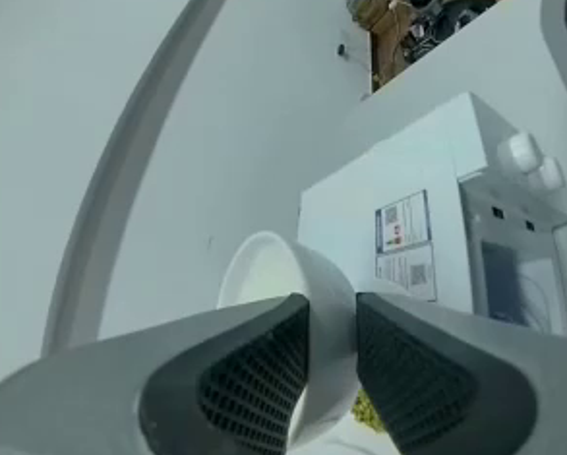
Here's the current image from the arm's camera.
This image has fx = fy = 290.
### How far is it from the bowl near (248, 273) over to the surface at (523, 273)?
35.2 cm.

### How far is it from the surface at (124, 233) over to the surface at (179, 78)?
81.1 cm.

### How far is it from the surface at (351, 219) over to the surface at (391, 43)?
233.4 cm.

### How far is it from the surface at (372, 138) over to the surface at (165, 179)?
93.9 cm.

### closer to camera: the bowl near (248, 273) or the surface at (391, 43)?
The bowl near (248, 273).

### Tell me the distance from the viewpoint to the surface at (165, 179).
128.7 cm.

